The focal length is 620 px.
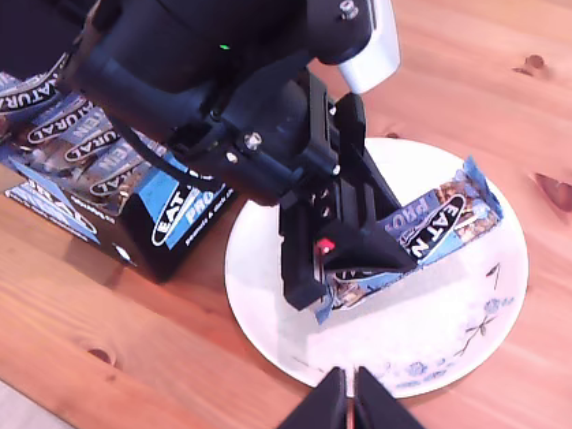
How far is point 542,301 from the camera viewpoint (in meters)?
0.40

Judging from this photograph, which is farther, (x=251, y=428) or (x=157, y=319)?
(x=157, y=319)

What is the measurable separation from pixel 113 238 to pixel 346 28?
237mm

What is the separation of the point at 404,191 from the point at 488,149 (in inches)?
3.31

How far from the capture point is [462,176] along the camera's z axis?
0.34m

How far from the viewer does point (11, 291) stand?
0.46m

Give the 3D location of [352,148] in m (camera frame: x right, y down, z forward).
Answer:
(0.036, -0.036, 0.335)

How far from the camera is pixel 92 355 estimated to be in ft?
1.37

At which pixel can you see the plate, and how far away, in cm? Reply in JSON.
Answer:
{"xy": [447, 336], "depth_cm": 38.0}

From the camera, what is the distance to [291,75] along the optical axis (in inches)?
10.07

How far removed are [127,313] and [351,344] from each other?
0.16m

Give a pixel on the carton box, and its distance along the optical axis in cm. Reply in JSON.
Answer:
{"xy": [175, 219], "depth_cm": 41.6}

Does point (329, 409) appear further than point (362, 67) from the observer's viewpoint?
No

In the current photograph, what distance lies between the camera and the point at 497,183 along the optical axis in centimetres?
45.5

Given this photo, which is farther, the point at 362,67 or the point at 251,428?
the point at 251,428

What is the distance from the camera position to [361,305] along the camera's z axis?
40.5cm

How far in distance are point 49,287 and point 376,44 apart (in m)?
0.32

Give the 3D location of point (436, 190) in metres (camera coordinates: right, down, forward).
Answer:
(0.085, -0.014, 0.348)

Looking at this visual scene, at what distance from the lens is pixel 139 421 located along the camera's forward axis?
0.39 m
